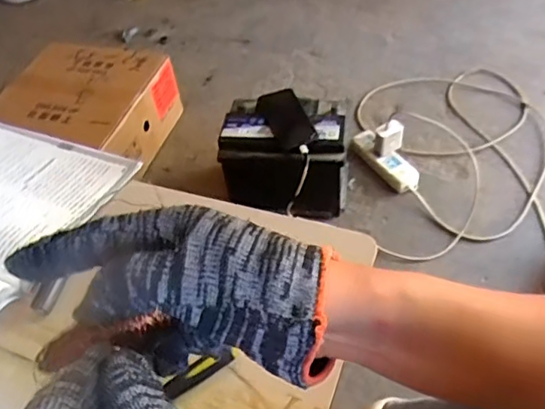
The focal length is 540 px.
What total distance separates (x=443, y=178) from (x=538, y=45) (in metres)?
0.504

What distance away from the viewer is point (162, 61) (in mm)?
1214

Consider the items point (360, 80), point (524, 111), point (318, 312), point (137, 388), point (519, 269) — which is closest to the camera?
point (137, 388)

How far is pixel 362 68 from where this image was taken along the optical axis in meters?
1.377

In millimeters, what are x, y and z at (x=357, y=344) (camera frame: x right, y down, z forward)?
(40, 66, 259)

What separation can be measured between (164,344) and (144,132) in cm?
97.6

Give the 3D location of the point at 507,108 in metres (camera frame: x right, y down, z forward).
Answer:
(0.521, -0.212, 1.212)

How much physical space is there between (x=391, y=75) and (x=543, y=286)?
61.6 cm

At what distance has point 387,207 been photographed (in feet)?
3.543

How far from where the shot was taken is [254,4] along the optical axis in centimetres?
156.0

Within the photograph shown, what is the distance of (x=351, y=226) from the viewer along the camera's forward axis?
1.074 metres

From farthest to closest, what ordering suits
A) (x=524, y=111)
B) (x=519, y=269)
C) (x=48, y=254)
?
(x=524, y=111), (x=519, y=269), (x=48, y=254)

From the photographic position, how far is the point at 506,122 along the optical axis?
118.5 centimetres

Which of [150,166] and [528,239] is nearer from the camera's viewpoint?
[528,239]

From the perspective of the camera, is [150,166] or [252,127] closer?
[252,127]

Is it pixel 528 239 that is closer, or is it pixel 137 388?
pixel 137 388

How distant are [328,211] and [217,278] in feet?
2.832

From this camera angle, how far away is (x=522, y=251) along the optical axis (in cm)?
98.6

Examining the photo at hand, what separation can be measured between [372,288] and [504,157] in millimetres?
986

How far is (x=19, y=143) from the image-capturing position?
648mm

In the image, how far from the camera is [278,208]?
1042mm

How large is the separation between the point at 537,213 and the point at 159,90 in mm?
819

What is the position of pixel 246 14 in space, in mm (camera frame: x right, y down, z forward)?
(-75, -549, 1566)
